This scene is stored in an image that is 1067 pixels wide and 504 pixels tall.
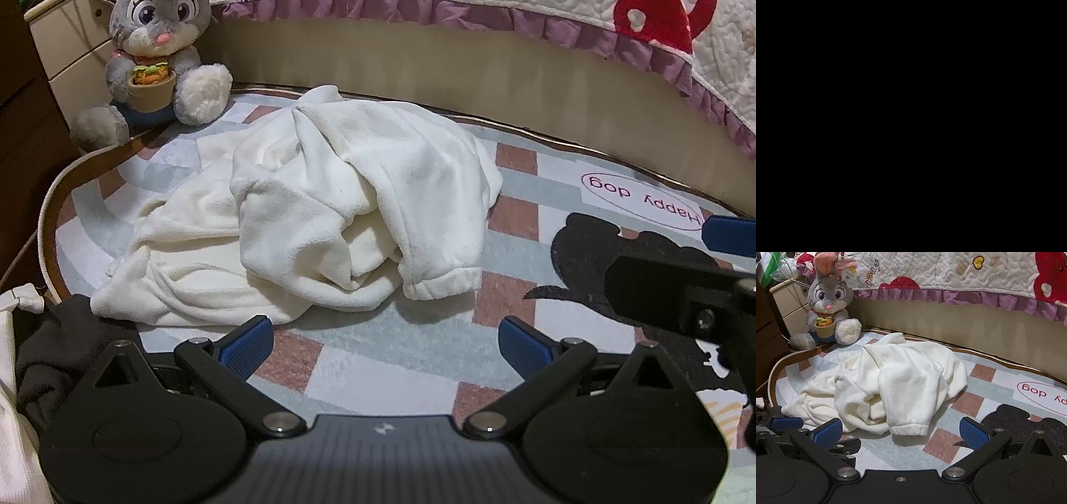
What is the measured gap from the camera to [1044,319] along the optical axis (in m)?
0.40

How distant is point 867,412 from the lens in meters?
0.40

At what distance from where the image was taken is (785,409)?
0.46 meters

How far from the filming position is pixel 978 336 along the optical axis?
569 mm

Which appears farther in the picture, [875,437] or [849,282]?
[849,282]

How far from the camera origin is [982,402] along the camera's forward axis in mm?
436

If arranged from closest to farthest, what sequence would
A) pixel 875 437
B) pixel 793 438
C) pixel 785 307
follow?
pixel 793 438 → pixel 875 437 → pixel 785 307

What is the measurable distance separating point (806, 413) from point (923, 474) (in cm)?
53.4

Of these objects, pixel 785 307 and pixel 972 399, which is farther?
pixel 785 307

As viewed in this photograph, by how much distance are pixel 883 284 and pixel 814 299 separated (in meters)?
0.30

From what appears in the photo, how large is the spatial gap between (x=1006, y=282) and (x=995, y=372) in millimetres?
264

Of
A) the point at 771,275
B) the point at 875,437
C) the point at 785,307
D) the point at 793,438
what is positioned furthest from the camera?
the point at 785,307

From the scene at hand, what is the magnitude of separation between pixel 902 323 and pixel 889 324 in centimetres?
8.1

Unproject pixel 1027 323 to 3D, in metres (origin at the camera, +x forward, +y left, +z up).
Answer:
(0.438, -0.335, 0.154)

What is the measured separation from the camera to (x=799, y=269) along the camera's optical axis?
0.65 meters

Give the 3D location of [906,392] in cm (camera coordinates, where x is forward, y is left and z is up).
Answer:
(39.8, 1.0, -3.2)

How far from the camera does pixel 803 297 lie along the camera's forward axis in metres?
0.74

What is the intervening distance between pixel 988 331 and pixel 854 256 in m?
0.62

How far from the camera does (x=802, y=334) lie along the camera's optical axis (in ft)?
2.19

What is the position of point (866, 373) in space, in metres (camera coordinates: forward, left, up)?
(0.423, 0.106, 0.011)

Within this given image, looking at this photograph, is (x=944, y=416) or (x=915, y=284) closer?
(x=944, y=416)

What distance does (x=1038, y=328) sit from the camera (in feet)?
1.38

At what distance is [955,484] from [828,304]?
0.77m
